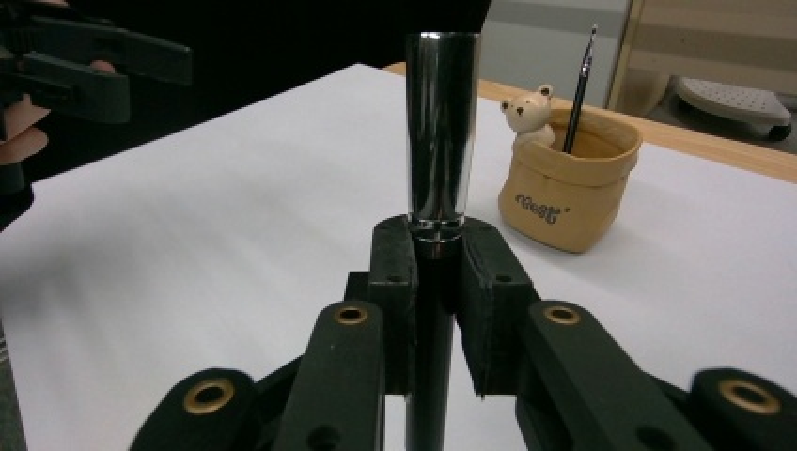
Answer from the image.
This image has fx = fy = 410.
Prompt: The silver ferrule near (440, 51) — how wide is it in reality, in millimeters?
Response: 11 mm

